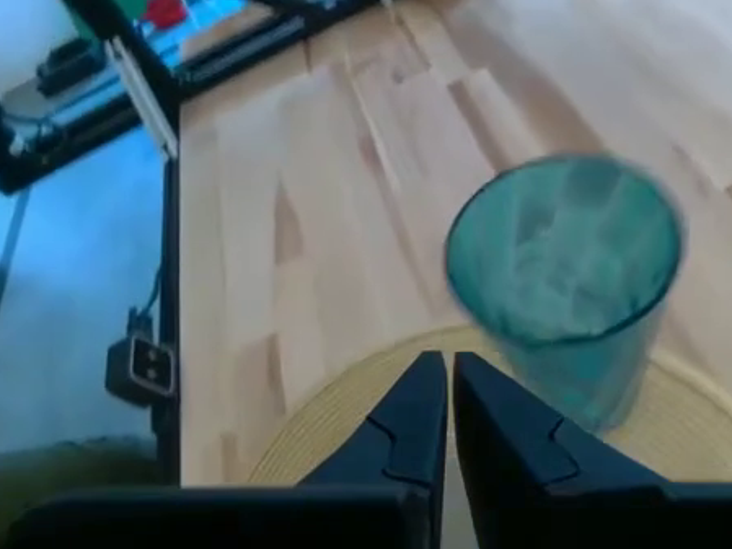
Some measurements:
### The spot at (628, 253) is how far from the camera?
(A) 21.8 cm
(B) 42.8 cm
(A)

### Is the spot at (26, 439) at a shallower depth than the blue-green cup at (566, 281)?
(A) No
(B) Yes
(A)

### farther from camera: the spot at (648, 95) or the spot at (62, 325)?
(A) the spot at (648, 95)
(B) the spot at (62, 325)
(B)

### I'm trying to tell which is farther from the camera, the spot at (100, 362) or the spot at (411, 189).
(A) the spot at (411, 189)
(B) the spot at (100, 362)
(B)

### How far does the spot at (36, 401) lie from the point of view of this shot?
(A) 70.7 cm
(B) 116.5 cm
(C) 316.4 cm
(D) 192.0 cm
(D)

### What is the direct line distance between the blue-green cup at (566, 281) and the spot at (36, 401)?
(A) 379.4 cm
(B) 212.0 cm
(B)

